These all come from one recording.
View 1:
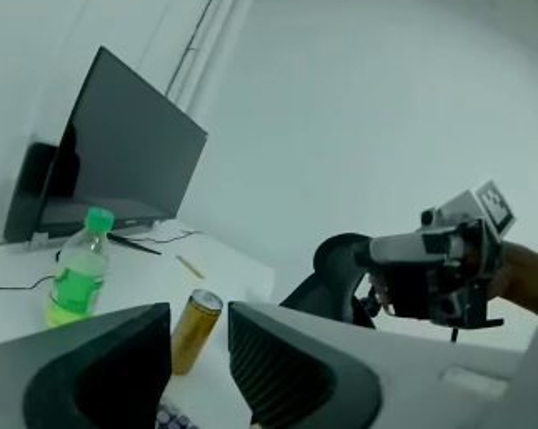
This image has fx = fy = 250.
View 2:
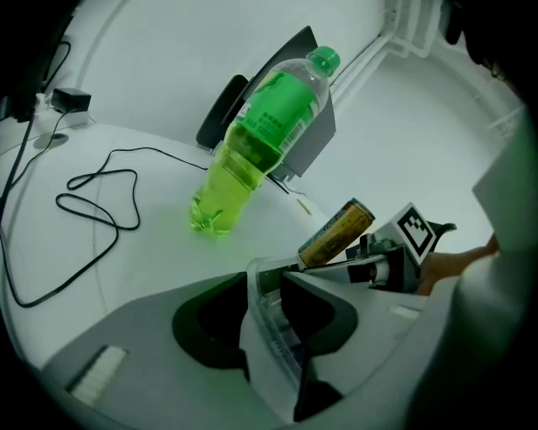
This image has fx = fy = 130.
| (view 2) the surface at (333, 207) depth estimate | 1035 millimeters. |
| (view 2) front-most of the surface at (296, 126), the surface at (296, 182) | The surface at (296, 126). |
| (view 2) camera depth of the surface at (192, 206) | 130 millimeters. |
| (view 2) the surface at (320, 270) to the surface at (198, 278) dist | 134 millimeters. |
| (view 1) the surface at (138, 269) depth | 633 millimeters. |
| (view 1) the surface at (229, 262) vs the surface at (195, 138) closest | The surface at (195, 138). |
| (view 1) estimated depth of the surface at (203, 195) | 1295 millimeters. |
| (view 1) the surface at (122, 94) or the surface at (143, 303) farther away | The surface at (143, 303). |
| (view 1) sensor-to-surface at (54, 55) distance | 366 millimeters. |
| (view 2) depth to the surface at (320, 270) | 140 millimeters. |
